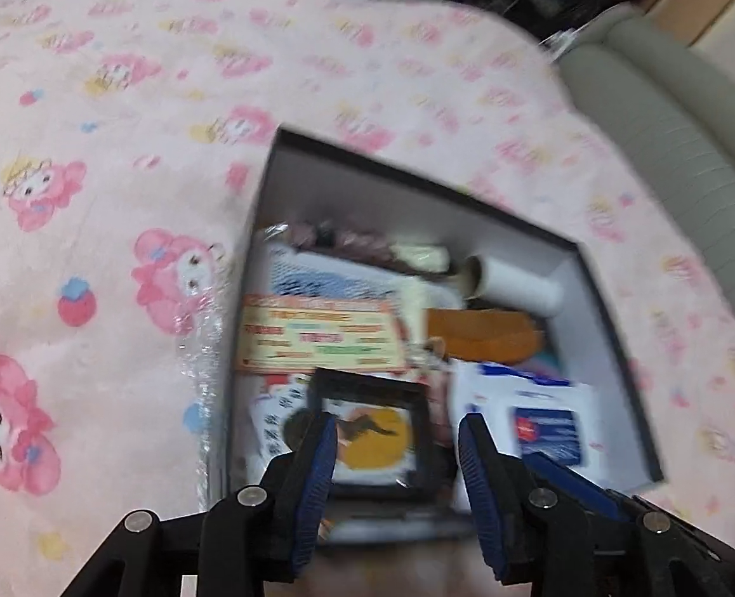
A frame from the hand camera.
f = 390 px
depth at pixel (104, 116) (inches) ... 11.8
pixel (409, 39) ↔ pixel (343, 490) distance (inches) ... 36.4
depth of pixel (343, 490) (inches) ... 6.9
pixel (368, 110) distance from viewpoint (inches) ... 19.7
